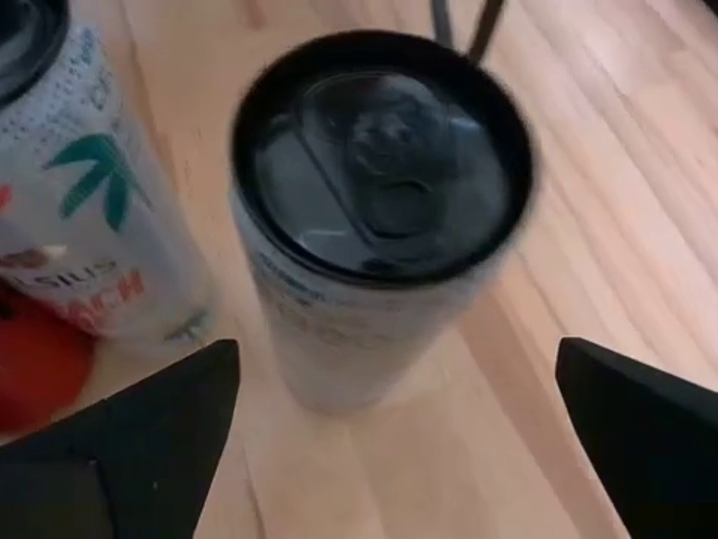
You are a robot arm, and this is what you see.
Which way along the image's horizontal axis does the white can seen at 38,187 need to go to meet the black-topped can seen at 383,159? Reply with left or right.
Right.
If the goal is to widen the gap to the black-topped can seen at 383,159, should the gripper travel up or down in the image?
Down.
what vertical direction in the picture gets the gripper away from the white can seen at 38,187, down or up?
Down.
